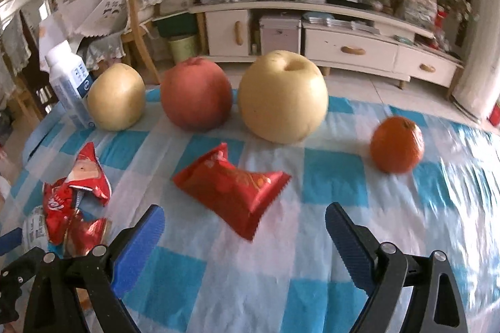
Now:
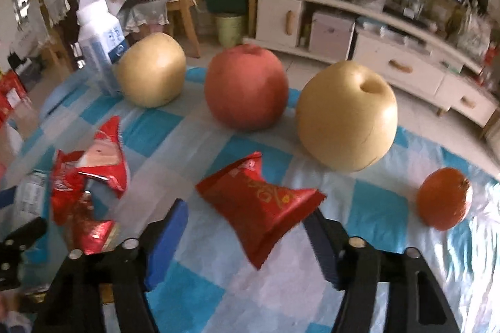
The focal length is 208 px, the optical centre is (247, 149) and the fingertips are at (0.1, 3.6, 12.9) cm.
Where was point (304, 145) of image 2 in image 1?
[251, 130]
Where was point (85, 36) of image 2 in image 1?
[55, 76]
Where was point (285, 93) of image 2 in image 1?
[228, 92]
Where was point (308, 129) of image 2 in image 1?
[249, 116]
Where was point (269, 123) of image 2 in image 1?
[220, 120]
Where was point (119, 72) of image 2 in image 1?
[89, 103]
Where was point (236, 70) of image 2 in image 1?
[183, 80]
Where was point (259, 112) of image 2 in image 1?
[208, 112]
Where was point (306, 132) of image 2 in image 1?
[248, 119]
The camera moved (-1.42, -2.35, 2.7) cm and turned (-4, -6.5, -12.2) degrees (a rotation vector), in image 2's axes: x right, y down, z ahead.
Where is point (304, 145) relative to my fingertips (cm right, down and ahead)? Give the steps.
Same point in image 1: (251, 130)
Lens distortion: small
Corrected for the turn = (251, 130) rotated by (4, 6.5, 12.2) degrees = (280, 119)
Shift in y = 119 - 145 = -26 px
Pixels from centre = 119 - 149 = -30 px
Depth = (focal length * move down - pixels from centre * move ahead) / shift = (208 * (-2.35) - (-30) * 2.7) / (-26) = (-488.8 - (-81)) / (-26) = -407.8 / (-26) = 15.7 cm
Right of the camera = (x - centre x) * depth / focal length = (304 - 247) * 15.7 / 208 = 4.3 cm
Down from the camera = (y - centre y) * depth / focal length = (145 - 149) * 15.7 / 208 = -0.3 cm
Offset = (right, down, depth) - fingertips = (4.3, -0.3, 15.7) - (0.1, 3.6, 12.9) = (4.2, -3.9, 2.8) cm
Between the fingers? no
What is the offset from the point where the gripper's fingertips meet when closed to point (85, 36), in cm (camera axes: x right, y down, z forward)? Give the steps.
Same point in image 1: (55, 76)
Lens distortion: too large to triangulate
Estimated depth ≈ 15.7 cm
Right of the camera ≈ -18.6 cm
Down from the camera ≈ -12.9 cm
Offset = (right, down, depth) - fingertips = (-18.6, -12.9, 15.7) - (0.1, 3.6, 12.9) = (-18.7, -16.5, 2.8) cm
Between the fingers? no
